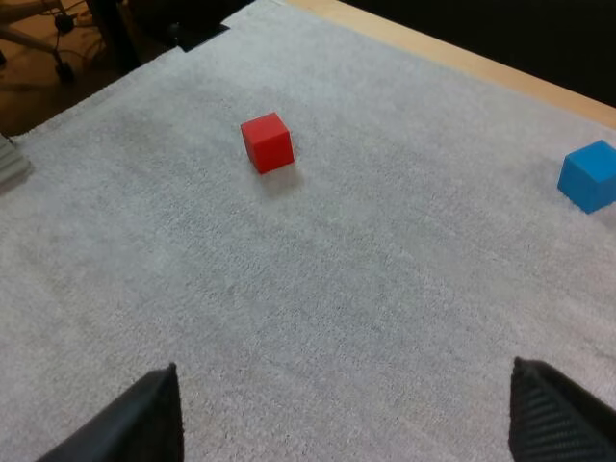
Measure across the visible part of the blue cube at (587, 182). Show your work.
True size ≈ 5.7 cm
Opposite edges: (587, 146), (587, 213)
Size in pixels = 213 - 146 = 67 px
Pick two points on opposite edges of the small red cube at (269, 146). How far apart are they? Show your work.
True size ≈ 5.3 cm
Opposite edges: (259, 118), (277, 168)
Size in pixels = √((277 - 259)² + (168 - 118)²) = 53 px
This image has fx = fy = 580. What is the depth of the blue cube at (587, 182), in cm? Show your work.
Distance = focal length · true size / size in pixels = 580 · 5.7 / 67 = 49.3 cm
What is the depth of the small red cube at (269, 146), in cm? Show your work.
Distance = focal length · true size / size in pixels = 580 · 5.3 / 53 = 58.0 cm
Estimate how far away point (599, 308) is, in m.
0.459
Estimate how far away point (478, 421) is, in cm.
41.7
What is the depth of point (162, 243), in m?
0.563
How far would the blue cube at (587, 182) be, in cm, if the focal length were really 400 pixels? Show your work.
Distance = focal length · true size / size in pixels = 400 · 5.7 / 67 = 34.0 cm
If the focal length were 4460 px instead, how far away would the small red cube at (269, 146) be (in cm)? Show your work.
Distance = focal length · true size / size in pixels = 4460 · 5.3 / 53 = 446.0 cm
